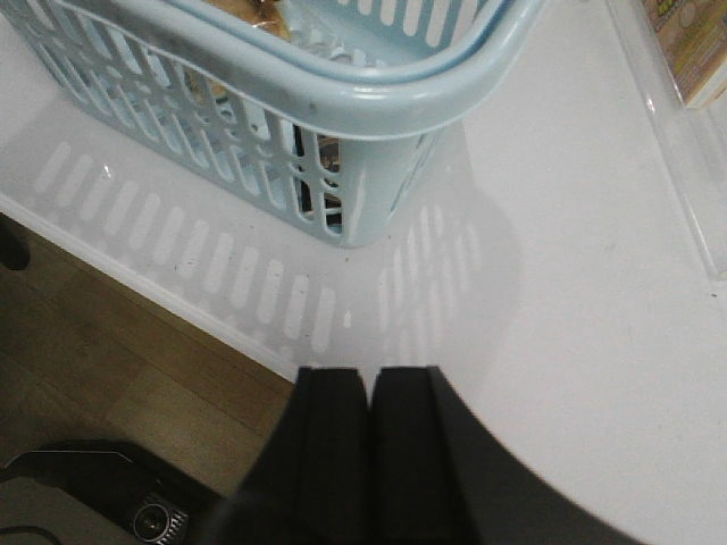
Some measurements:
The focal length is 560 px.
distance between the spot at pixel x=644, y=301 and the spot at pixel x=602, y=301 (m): 0.03
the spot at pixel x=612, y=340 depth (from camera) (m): 0.36
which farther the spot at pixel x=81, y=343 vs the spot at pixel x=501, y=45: spot at pixel x=81, y=343
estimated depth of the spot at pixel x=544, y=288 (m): 0.37
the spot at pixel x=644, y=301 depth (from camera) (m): 0.37
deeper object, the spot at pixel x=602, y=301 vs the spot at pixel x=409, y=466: spot at pixel x=602, y=301
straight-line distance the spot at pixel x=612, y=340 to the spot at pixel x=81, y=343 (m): 1.10
